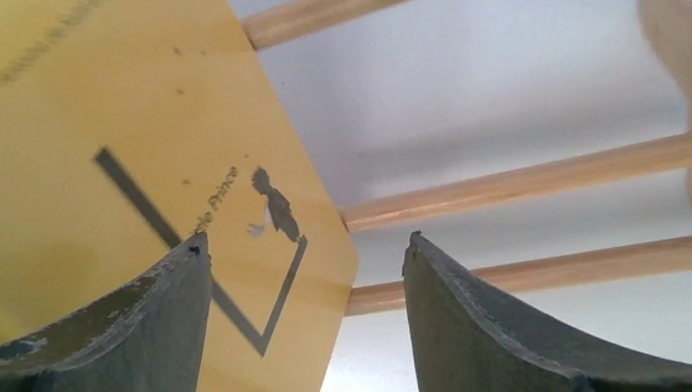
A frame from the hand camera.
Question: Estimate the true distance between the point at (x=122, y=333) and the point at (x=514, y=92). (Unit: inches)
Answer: 11in

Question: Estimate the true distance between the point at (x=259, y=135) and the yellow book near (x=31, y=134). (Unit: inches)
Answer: 4in

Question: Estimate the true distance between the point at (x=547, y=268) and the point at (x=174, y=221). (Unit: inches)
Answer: 8in

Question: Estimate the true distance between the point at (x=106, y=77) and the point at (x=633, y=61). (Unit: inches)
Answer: 10in

